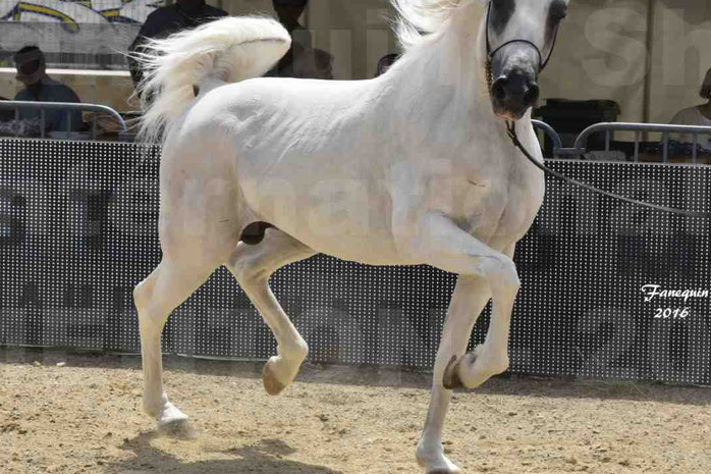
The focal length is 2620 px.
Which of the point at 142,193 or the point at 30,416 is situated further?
the point at 142,193

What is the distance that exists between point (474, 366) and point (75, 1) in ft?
127

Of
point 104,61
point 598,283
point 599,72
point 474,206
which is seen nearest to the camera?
point 474,206

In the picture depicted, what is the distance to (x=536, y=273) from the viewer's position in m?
13.8

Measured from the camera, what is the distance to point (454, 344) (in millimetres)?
9908

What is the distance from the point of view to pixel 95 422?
11913 millimetres

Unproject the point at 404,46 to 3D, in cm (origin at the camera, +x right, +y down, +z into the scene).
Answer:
(20, -76, 1047)

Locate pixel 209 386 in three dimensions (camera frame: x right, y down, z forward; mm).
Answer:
(-758, 777, 13646)

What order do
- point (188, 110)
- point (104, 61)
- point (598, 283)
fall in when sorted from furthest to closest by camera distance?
point (104, 61)
point (598, 283)
point (188, 110)

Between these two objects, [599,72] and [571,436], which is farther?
[599,72]

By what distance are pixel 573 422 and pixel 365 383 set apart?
177 centimetres

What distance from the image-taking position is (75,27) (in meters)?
41.9

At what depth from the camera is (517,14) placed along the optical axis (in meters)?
8.88

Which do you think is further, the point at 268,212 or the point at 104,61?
the point at 104,61

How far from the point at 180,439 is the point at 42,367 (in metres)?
2.92

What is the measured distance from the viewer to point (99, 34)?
4225 centimetres

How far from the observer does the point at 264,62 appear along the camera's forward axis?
12.2 meters

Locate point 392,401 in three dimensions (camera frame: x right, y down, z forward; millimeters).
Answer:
(187, 822, 13163)

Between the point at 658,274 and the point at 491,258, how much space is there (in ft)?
15.5

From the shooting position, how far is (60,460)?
1046cm

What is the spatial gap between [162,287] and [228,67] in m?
1.21

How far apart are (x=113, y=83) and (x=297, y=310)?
17.7 meters

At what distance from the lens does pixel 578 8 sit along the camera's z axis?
22.5m
